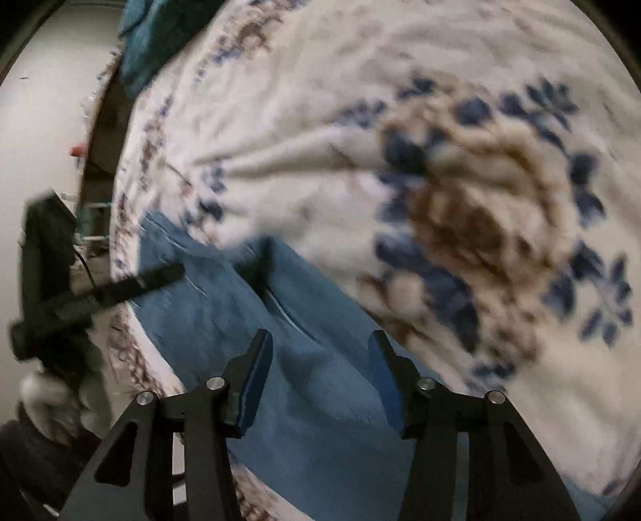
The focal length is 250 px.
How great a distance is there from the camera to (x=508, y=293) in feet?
0.335

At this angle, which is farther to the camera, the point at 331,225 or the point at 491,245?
the point at 331,225

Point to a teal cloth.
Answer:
[160, 36]

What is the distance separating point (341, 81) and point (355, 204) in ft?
0.316

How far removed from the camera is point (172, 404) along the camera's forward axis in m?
0.067

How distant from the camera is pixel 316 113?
156mm

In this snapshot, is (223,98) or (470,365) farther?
(223,98)

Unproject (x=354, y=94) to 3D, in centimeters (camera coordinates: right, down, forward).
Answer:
(2.5, -12.2, 13.6)

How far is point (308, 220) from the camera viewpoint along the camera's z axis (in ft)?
0.567

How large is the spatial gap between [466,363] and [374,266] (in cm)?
8.4

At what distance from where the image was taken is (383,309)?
14.9 centimetres

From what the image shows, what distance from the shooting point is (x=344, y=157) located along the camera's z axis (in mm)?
149

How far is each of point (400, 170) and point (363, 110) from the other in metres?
0.051

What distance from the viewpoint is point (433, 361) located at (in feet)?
0.436

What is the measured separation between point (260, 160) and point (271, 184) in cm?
2.9

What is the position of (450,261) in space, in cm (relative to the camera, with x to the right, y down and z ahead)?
(7.2, -0.6, 12.1)

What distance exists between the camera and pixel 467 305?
117 millimetres

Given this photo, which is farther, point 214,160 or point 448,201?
point 214,160
